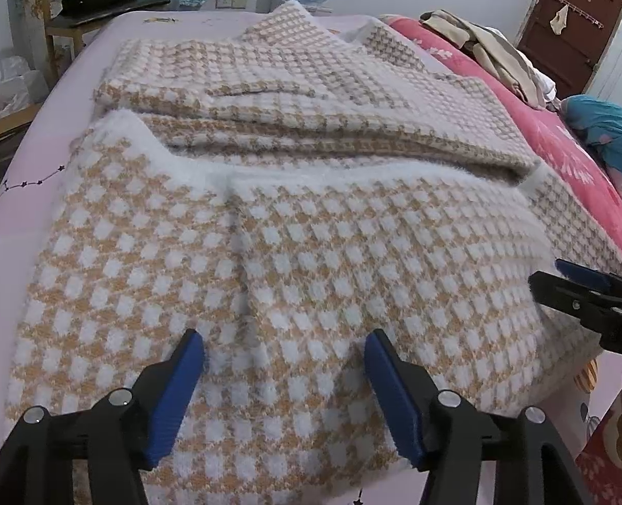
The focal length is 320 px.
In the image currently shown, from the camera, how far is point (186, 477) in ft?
0.28

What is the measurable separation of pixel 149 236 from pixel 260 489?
0.12m

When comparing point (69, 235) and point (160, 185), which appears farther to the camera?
point (160, 185)

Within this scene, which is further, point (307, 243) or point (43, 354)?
point (307, 243)

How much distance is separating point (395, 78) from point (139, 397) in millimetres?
319

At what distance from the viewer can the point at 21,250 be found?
11.9 centimetres

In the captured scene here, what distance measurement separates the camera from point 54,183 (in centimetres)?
14.8

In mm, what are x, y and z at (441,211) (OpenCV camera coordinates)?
(76, -24, 172)

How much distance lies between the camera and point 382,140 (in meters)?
0.21

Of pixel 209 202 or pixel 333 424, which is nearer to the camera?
pixel 333 424

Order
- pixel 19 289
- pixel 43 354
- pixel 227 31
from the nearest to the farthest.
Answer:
pixel 43 354, pixel 19 289, pixel 227 31

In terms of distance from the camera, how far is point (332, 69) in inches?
10.05

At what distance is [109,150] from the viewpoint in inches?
5.24

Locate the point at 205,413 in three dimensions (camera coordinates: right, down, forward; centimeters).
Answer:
(-3.8, 6.0, 10.2)

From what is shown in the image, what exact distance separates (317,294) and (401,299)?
3.9 centimetres

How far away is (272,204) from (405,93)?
0.596 ft

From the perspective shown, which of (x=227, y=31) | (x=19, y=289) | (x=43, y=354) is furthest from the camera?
(x=227, y=31)

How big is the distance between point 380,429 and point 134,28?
555 mm

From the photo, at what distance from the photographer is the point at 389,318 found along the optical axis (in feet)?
0.44

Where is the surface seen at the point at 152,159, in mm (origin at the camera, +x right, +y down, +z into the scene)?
(-83, -50, 146)

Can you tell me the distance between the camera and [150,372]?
0.280 ft

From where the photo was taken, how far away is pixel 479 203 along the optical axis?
0.19m
